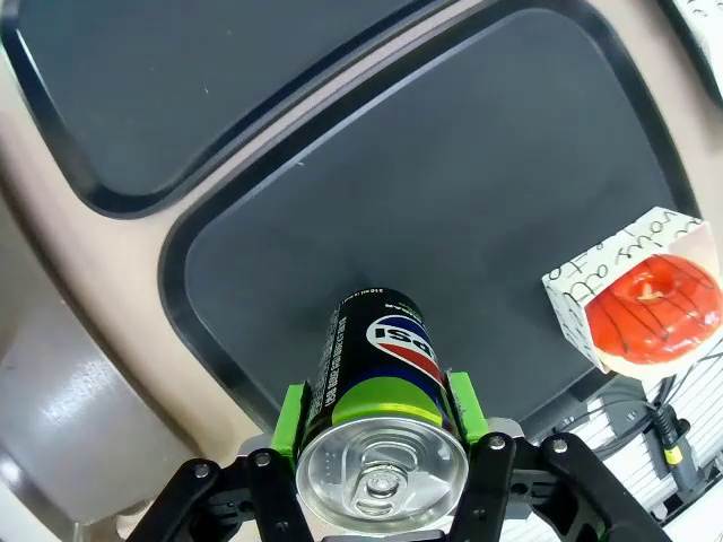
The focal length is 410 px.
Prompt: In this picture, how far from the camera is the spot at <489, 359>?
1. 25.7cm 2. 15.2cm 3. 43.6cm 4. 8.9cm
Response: 1. 25.7cm

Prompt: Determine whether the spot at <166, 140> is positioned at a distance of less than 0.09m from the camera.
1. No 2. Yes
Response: 1. No

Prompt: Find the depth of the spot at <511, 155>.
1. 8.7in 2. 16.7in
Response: 1. 8.7in

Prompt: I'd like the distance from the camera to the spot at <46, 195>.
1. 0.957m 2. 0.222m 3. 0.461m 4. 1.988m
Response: 2. 0.222m

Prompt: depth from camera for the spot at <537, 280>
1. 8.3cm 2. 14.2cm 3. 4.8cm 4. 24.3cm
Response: 4. 24.3cm

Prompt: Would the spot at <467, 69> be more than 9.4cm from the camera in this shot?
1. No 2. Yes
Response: 2. Yes

